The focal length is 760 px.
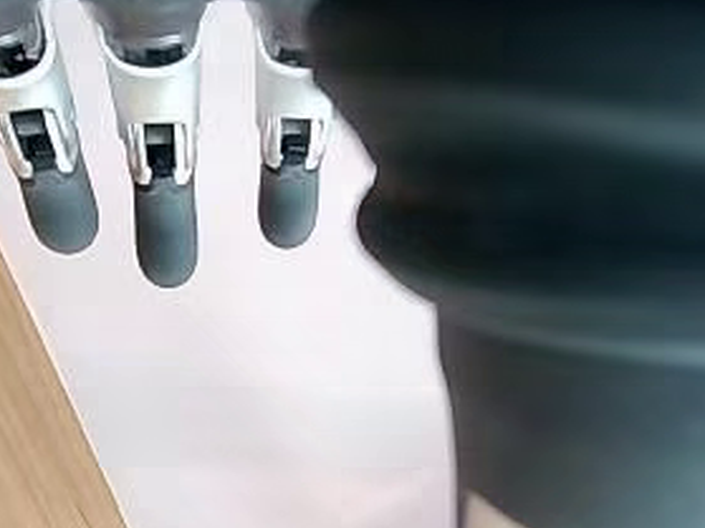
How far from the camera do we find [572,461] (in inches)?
2.61

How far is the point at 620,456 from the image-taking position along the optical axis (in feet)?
0.212

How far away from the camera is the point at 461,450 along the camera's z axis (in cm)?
7.5

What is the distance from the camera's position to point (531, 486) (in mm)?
69

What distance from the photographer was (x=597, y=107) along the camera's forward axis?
0.191 feet

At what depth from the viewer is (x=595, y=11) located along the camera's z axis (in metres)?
0.056

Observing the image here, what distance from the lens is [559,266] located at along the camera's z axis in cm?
6.1

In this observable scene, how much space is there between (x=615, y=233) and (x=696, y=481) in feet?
0.067

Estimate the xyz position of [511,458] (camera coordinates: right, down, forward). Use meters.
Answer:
(0.014, 0.017, 0.069)

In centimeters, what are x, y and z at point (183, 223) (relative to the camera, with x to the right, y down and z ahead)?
(-3.7, -0.9, 16.6)

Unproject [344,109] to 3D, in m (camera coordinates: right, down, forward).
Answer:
(-0.001, -0.013, 0.068)

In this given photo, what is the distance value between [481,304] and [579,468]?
16 millimetres

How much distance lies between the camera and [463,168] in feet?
0.211

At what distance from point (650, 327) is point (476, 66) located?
23 millimetres

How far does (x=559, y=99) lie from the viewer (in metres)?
0.058
